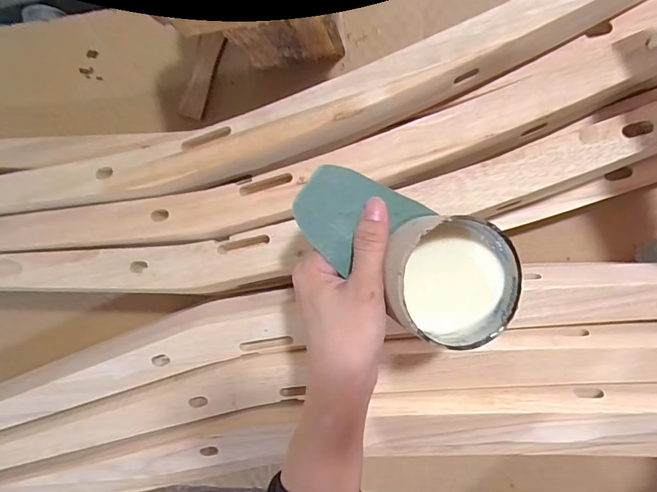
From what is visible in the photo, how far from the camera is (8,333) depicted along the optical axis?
0.56 m

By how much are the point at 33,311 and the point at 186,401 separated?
0.939 ft

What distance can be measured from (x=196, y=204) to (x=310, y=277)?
0.17 meters

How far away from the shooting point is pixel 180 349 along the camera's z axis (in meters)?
0.41

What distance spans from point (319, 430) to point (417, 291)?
10.9cm

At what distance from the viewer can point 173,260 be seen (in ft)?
1.34

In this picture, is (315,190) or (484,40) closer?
(315,190)

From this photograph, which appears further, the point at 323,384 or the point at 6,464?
the point at 6,464

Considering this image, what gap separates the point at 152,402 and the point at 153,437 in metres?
0.04

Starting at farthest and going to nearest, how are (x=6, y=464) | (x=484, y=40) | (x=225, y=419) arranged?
1. (x=6, y=464)
2. (x=225, y=419)
3. (x=484, y=40)

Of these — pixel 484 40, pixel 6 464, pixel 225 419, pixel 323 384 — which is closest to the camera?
pixel 323 384

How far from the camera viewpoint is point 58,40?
19.67 inches

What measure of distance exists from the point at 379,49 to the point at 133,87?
286 mm

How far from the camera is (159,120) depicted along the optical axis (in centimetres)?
50.1

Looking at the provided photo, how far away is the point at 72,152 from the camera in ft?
1.55

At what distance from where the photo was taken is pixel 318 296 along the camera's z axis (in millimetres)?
274

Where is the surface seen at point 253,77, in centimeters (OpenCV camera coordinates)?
(-8.4, -19.0, 48.5)

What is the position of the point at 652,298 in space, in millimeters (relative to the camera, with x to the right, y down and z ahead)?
(274, 44, 364)

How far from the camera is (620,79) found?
354 mm

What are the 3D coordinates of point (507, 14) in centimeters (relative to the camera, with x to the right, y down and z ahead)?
(15.4, -19.9, 37.0)

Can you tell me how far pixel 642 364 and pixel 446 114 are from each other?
269mm

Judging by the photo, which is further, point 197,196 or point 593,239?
point 593,239

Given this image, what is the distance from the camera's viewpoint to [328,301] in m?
0.27
